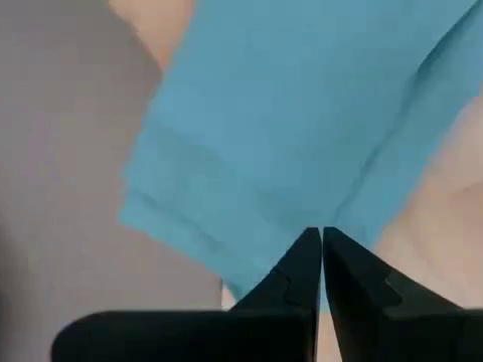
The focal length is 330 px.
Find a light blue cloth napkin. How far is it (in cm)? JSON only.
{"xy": [316, 91], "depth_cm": 15.3}
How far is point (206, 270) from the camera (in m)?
0.185
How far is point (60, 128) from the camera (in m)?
0.191
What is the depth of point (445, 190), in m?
0.150
